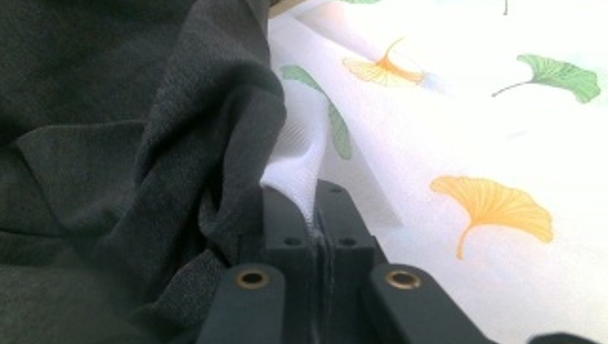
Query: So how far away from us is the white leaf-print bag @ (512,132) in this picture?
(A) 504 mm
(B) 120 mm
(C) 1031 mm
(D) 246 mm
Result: D
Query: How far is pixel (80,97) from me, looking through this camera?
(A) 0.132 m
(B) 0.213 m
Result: B
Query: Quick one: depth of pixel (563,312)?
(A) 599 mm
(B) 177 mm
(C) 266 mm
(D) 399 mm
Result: B
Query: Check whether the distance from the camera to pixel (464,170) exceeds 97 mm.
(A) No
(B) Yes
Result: B
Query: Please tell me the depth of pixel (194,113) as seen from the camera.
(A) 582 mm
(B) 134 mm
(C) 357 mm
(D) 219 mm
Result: B
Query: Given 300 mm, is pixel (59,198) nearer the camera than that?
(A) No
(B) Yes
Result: B
